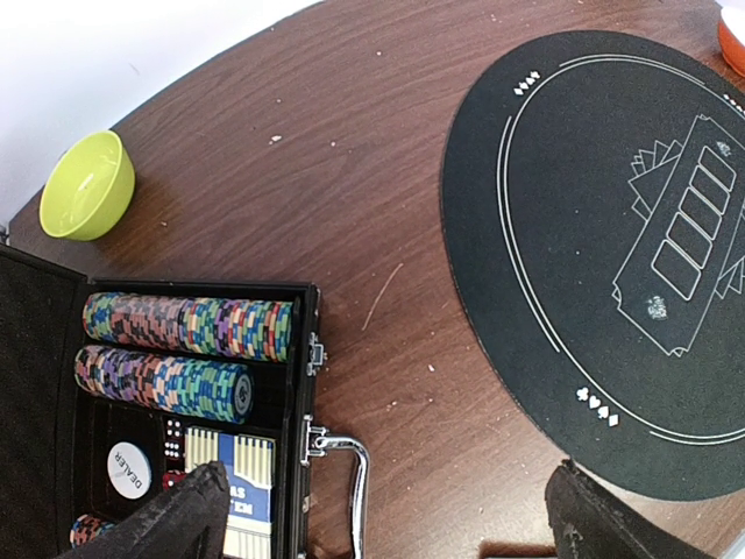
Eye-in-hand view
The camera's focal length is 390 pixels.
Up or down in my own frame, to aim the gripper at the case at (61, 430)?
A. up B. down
B
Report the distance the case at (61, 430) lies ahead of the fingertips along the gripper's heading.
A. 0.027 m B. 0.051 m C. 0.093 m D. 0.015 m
C
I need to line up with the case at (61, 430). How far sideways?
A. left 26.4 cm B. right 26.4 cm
A
